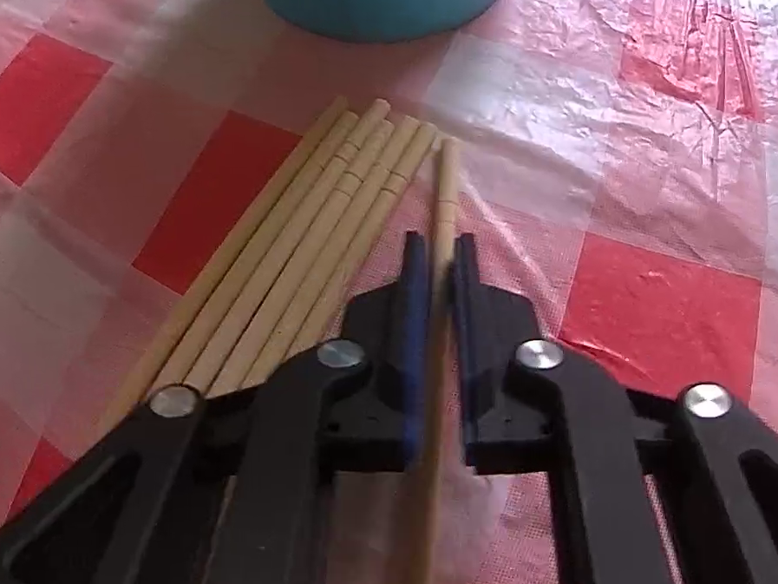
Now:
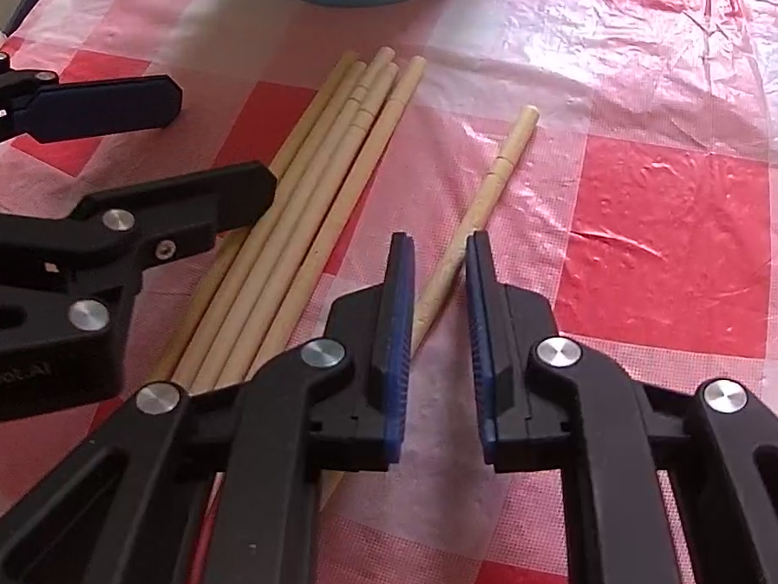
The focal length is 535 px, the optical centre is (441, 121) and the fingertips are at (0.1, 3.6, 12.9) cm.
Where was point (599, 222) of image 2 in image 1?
[588, 331]
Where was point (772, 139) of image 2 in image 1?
[768, 256]
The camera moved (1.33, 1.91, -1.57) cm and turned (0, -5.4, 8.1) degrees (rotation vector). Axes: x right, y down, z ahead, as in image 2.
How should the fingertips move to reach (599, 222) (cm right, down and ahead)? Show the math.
Same point in image 1: (588, 331)
Lens distortion: too large to triangulate
Depth ~ 13.2 cm
Right of the camera ~ 4.1 cm
Down from the camera ~ 2.6 cm
From the fingertips = (right, down, depth) - fingertips = (4.1, 2.6, 13.2) - (0.1, 3.6, 12.9) = (4.0, -1.0, 0.3) cm
Between the fingers? maybe
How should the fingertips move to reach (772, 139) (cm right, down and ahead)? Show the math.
Same point in image 1: (768, 256)
Lens distortion: too large to triangulate
Depth ~ 13.6 cm
Right of the camera ~ 9.7 cm
Down from the camera ~ 0.5 cm
From the fingertips = (right, down, depth) - fingertips = (9.7, 0.5, 13.6) - (0.1, 3.6, 12.9) = (9.6, -3.1, 0.7) cm
Between the fingers? no
